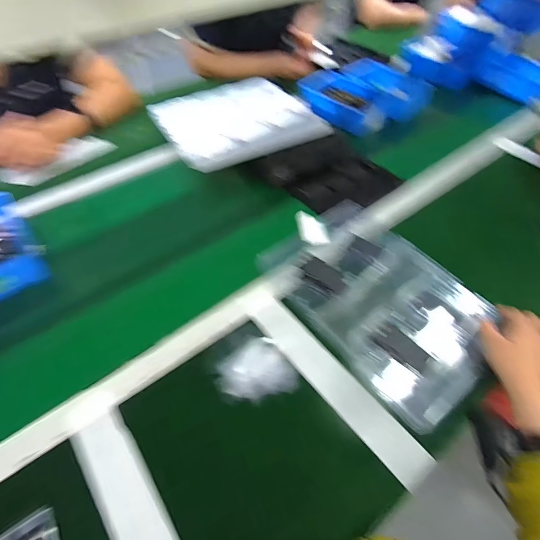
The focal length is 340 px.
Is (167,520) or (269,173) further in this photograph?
(269,173)

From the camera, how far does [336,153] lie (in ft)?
2.464

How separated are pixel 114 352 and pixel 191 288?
21.8 cm

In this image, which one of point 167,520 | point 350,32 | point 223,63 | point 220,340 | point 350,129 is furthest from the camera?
point 350,32

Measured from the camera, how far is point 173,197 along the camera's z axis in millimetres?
774

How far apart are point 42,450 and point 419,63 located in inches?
56.45

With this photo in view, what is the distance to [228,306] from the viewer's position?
539 millimetres

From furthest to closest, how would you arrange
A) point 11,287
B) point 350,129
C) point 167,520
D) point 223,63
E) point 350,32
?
point 350,32 > point 223,63 > point 350,129 > point 11,287 > point 167,520

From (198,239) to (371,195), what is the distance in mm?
406

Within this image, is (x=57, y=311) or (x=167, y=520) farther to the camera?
(x=57, y=311)

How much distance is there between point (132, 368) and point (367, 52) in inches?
48.18

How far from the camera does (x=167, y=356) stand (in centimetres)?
48.3

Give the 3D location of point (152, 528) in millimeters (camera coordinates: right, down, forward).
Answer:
(-126, 276, 362)

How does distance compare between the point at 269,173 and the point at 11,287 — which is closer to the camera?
the point at 11,287

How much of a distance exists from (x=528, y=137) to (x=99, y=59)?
1.083 meters

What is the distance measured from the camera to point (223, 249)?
82.0 cm

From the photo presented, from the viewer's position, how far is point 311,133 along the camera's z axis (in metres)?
0.737

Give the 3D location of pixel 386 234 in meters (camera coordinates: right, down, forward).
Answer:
(0.209, -0.064, 0.606)

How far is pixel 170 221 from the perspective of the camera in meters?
0.784

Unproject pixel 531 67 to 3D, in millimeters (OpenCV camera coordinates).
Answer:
(767, -592, 992)

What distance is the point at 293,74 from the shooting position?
1.045m

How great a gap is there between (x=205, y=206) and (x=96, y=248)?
25.2 cm

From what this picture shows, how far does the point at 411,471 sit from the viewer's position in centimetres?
40.1
